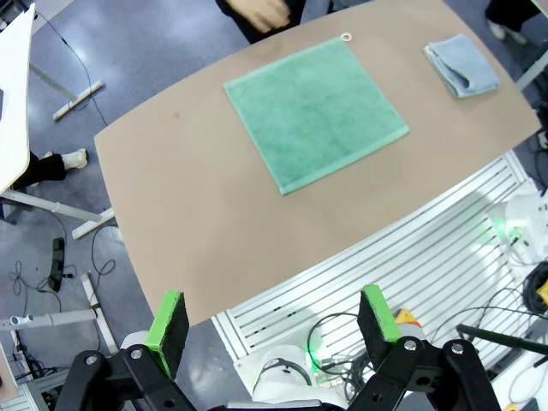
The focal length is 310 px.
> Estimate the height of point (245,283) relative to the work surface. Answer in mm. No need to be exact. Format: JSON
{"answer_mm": 0}
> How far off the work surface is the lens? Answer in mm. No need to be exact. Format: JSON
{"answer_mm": 674}
